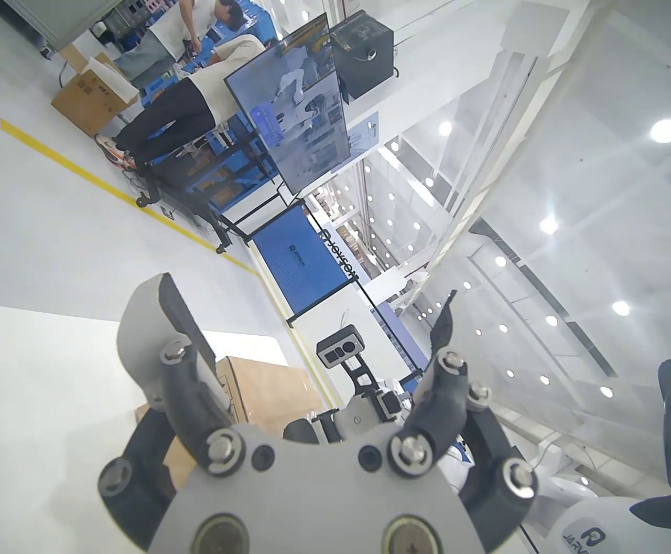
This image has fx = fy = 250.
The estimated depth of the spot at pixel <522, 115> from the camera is 3.24 metres.
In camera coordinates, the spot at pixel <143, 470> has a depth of 0.06 metres.
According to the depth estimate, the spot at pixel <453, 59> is 2.69 metres from the camera.
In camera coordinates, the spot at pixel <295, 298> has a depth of 3.50 metres.
